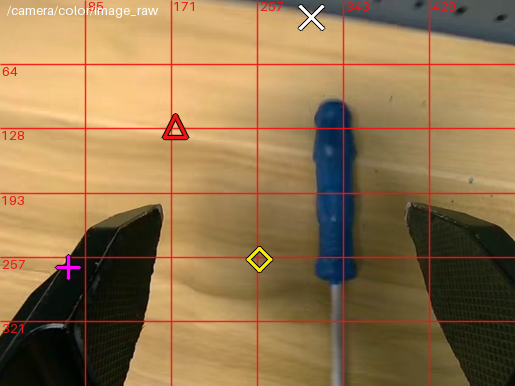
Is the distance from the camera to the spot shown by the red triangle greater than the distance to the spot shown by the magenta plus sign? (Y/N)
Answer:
Y.
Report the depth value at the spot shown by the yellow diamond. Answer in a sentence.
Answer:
The estimated depth of the spot shown by the yellow diamond from the camera is 16.0 cm.
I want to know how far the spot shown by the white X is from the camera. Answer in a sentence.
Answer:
The distance between the lens and the spot shown by the white X is 22.3 cm.
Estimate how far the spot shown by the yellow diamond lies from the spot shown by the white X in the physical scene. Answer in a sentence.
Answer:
Measured in 3D, the distance from the spot shown by the white X to the spot shown by the yellow diamond is 15.8 cm.
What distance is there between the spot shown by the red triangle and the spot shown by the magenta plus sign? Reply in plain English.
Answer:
Straight-line distance, the spot shown by the red triangle to the spot shown by the magenta plus sign: 13.2 cm.
